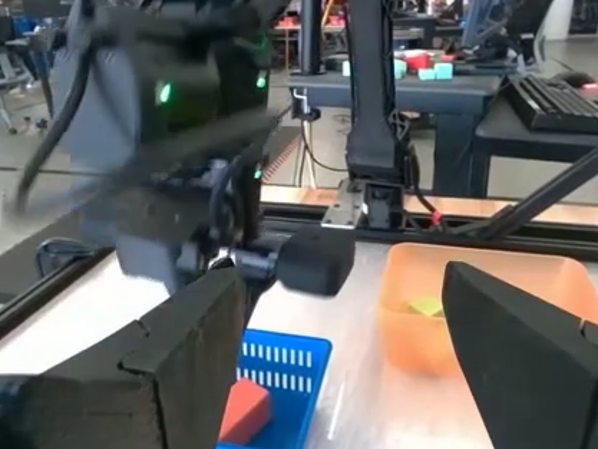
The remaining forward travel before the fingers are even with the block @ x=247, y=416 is 6.8 inches.
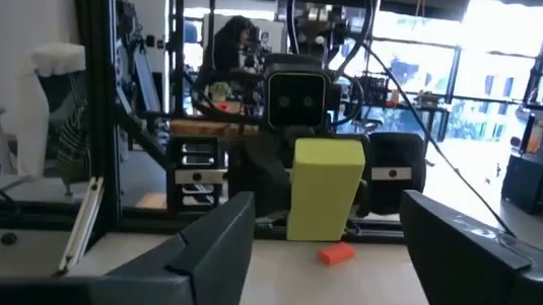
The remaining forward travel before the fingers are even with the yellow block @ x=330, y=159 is 1.5 inches.
